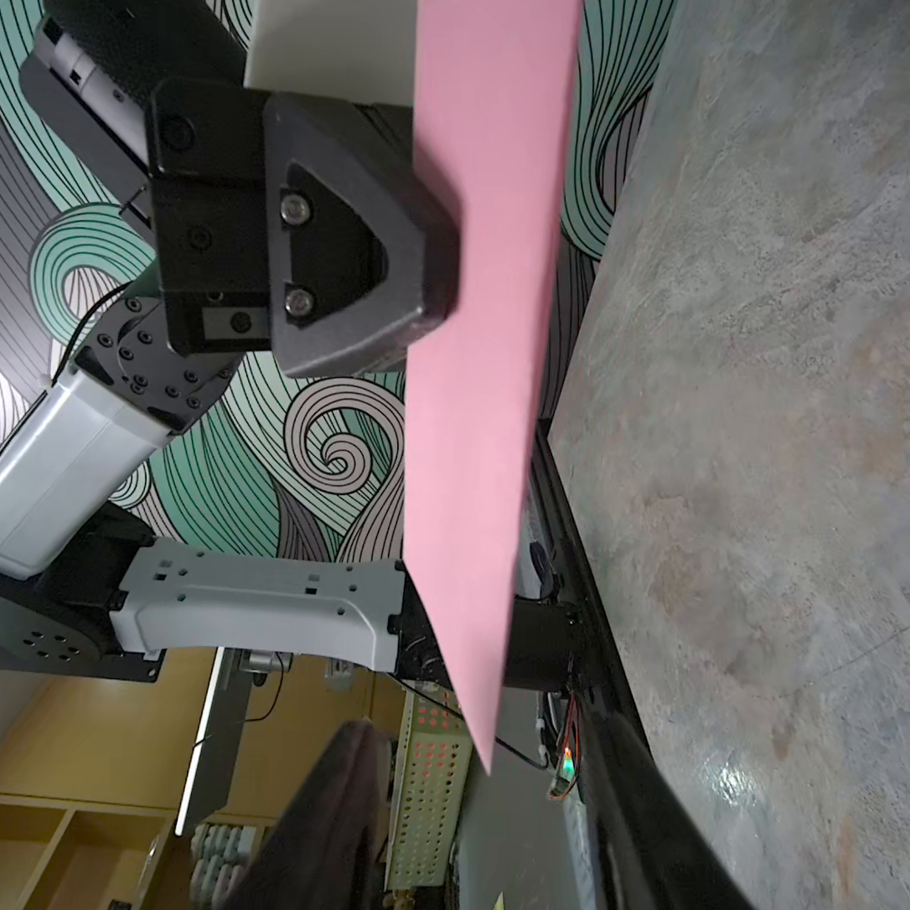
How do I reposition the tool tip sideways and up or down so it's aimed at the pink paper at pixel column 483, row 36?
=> Correction is 1 millimetre to the right and 98 millimetres up.
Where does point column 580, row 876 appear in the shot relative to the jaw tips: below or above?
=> In the shot, point column 580, row 876 is below the jaw tips.
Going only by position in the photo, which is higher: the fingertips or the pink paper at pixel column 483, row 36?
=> The pink paper at pixel column 483, row 36 is higher in the photo.
